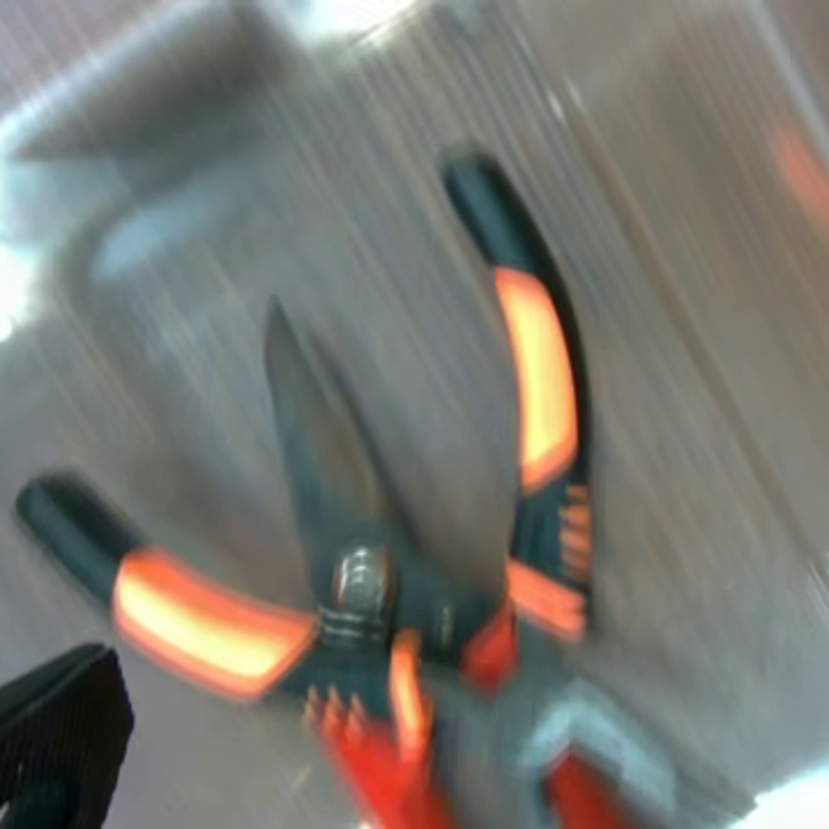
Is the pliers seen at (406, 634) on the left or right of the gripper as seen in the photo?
left
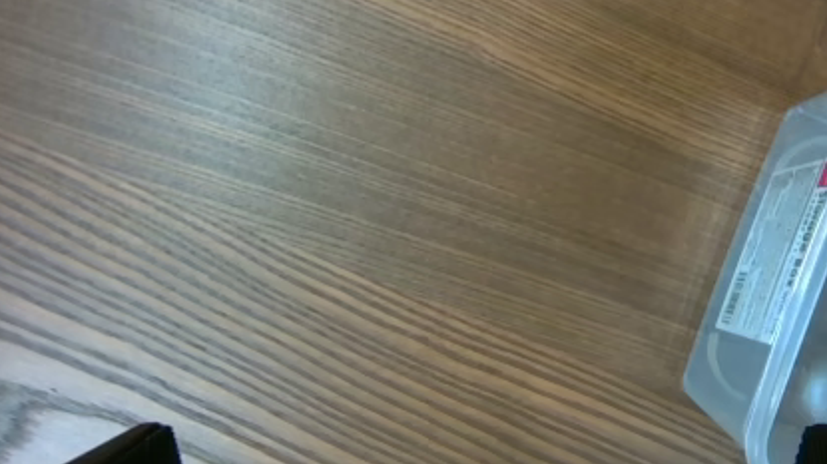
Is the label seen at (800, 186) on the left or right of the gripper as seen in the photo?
right
